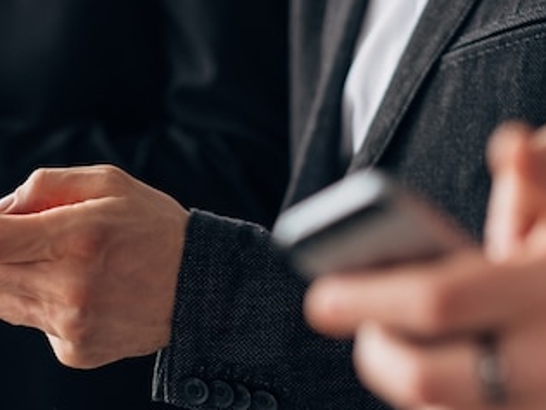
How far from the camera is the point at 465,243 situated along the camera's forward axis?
1.45ft

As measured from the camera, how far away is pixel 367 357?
0.45 meters

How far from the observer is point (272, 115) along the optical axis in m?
1.24

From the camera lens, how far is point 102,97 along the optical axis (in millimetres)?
1248

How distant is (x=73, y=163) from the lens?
117 centimetres

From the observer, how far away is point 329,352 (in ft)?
2.56

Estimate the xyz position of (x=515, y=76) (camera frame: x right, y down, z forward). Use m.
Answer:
(0.15, -0.08, 0.82)

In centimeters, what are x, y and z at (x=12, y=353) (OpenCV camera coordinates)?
(-26, 15, 124)

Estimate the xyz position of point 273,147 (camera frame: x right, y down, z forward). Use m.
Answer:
(0.00, -0.06, 1.23)

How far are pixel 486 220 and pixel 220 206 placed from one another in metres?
0.41

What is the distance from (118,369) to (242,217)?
0.19 m

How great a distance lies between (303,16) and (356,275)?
28.2 inches

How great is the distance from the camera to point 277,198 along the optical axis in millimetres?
1242

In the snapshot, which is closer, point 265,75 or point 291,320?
point 291,320

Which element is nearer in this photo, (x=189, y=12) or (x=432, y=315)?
(x=432, y=315)

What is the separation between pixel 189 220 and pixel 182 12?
51 centimetres

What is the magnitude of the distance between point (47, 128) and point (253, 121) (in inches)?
7.8

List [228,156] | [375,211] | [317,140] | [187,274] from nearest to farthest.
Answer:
[375,211] → [187,274] → [317,140] → [228,156]

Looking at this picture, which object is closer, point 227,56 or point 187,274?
point 187,274

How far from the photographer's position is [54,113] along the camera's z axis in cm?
123

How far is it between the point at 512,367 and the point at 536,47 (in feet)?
1.41

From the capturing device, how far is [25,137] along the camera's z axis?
1183 millimetres

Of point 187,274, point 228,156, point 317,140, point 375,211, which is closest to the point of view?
point 375,211
